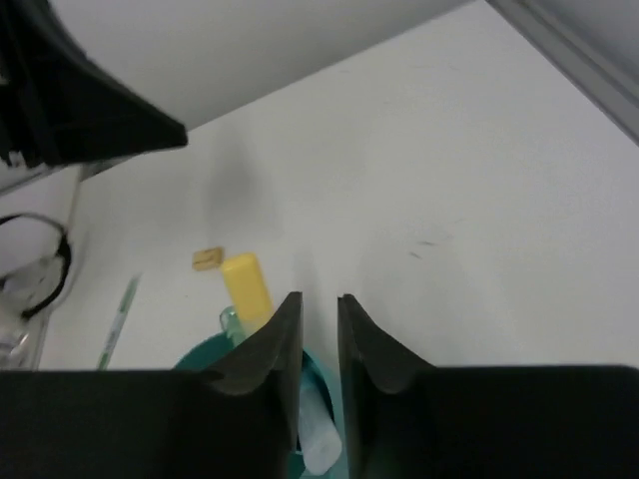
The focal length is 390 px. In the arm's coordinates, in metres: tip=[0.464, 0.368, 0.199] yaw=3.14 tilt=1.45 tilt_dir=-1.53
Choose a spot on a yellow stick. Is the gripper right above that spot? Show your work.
Yellow stick: pixel (247, 287)
Where the gripper would land: (406, 406)
Gap right in the picture ≈ -0.068 m
Gap up in the picture ≈ 0.047 m
Picture right, in the arm's axes = (cos(yaw), sin(yaw)) = (cos(3.14), sin(3.14)) = (-1.000, 0.002)
Picture up, in the arm's axes = (-sin(yaw), cos(yaw)) = (-0.002, -1.000)
Move = gap right × picture right + gap up × picture up = -0.068 × (-1.000, 0.002) + 0.047 × (-0.002, -1.000) = (0.068, -0.047) m
Target = tip + move = (0.464, 0.368) + (0.068, -0.047) = (0.532, 0.321) m
Length of the move = √(0.068² + (-0.047)²) = 0.083 m
Lined up (within 0.02 m)? 0.083 ≥ 0.02, so no
